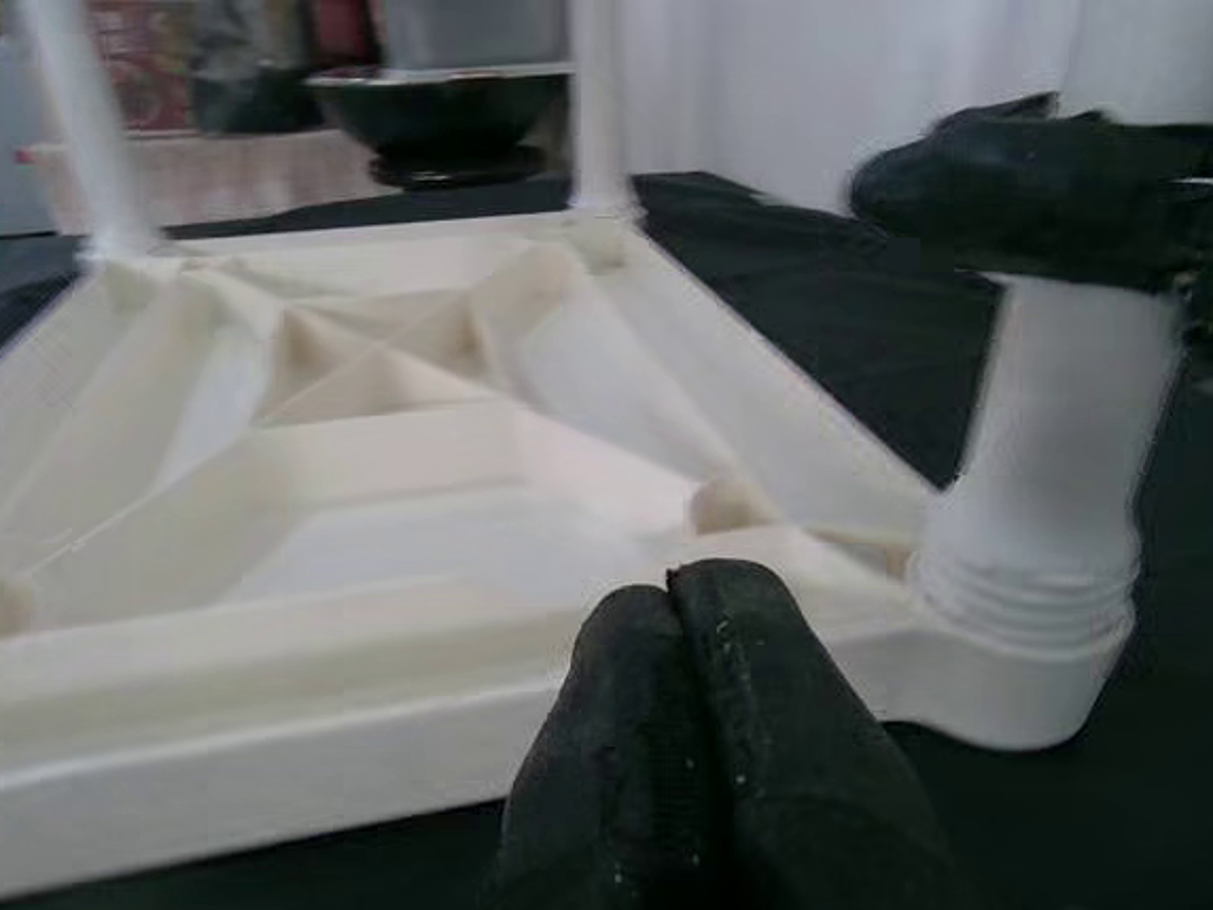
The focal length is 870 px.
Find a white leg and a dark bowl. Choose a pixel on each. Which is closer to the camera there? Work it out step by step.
White leg: at (60, 30), depth ≈ 41.1 cm
Dark bowl: at (467, 111), depth ≈ 78.7 cm
Compare the depths: 41.1 < 78.7
Closer: white leg
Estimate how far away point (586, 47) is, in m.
0.51
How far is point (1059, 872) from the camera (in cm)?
18.2
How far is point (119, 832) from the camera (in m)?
0.18
